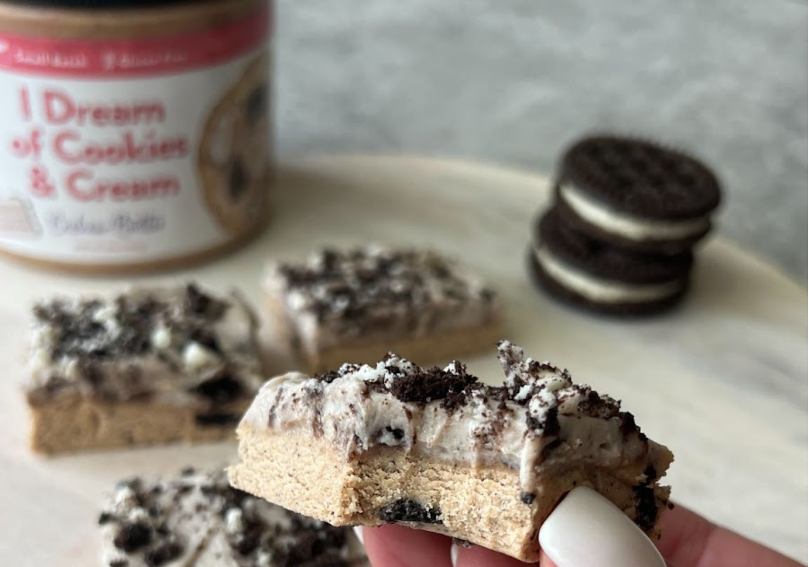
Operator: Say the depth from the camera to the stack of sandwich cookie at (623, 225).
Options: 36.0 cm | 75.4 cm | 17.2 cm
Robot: 36.0 cm
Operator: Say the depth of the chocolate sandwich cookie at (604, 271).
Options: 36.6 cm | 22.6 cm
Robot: 36.6 cm
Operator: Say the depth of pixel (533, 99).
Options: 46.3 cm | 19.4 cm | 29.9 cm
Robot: 46.3 cm
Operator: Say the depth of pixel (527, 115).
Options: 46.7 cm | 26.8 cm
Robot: 46.7 cm
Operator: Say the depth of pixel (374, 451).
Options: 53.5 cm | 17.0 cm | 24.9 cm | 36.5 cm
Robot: 24.9 cm
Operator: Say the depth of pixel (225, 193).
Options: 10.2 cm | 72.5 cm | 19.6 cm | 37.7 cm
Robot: 37.7 cm
